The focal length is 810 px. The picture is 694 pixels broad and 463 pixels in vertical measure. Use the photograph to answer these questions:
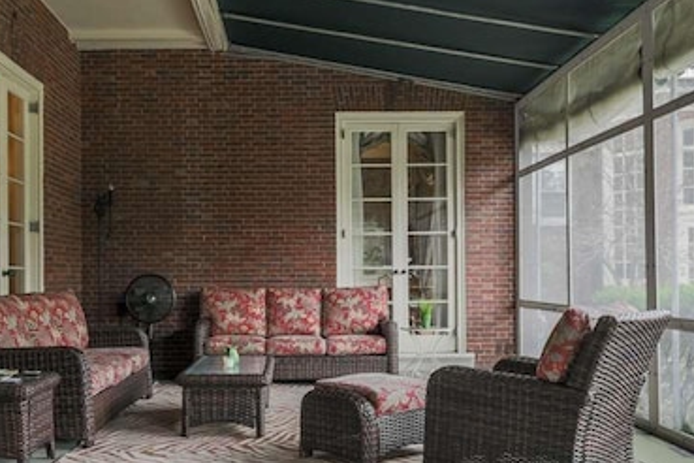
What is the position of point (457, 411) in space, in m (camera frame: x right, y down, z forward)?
(0.50, 0.83, 3.78)

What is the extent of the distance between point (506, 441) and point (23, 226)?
14.9 feet

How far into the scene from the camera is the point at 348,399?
4.21 meters

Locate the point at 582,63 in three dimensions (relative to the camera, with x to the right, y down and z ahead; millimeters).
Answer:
(1803, -1304, 6555)

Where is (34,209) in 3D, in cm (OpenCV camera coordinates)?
(-267, -19, 664)

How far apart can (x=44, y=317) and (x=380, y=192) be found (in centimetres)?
387

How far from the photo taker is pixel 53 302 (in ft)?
18.4

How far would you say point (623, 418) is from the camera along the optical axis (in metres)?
3.84

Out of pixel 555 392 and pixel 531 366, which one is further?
pixel 531 366

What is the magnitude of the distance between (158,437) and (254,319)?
2.74 m

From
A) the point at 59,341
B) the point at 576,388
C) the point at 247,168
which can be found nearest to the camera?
the point at 576,388

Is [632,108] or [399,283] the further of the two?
[399,283]

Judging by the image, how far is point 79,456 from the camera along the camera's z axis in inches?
170

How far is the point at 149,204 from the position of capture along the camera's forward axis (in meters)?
7.93

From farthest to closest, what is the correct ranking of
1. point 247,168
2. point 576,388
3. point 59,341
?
point 247,168, point 59,341, point 576,388

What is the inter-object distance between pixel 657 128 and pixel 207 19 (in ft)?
12.2

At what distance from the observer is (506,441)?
11.9ft

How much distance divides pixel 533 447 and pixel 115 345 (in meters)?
3.52

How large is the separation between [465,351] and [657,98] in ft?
11.8

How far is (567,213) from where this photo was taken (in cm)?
697

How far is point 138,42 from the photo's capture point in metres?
7.80

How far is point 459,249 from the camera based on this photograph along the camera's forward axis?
826 centimetres

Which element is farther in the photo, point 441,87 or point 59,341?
point 441,87
